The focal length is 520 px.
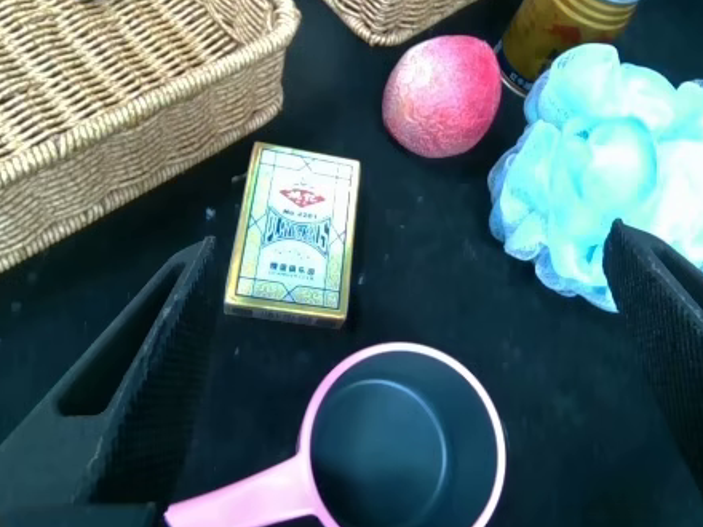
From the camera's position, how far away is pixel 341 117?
32.9cm

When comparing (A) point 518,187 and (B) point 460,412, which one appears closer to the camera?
(B) point 460,412

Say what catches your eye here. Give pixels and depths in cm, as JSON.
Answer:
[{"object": "pink cup", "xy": [390, 451], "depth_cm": 25.6}]

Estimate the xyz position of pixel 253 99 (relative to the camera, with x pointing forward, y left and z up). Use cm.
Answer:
(28.9, 5.4, 9.1)

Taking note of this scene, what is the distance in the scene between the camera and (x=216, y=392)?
251 mm

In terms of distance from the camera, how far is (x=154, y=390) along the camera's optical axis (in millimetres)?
82

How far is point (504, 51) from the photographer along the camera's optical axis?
14.78 inches

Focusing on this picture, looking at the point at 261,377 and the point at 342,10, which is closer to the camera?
the point at 261,377

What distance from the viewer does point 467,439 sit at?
242mm

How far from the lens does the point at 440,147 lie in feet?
1.000

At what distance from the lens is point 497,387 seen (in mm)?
282

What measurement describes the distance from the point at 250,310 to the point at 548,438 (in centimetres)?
17.4

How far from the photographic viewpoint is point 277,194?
0.278 meters

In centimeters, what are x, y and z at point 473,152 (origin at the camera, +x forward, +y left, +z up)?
(34.2, -8.2, 7.4)

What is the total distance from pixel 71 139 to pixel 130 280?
77 mm

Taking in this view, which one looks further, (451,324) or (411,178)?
(411,178)

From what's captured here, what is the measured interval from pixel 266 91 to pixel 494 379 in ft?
0.674

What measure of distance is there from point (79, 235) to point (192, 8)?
0.162 m
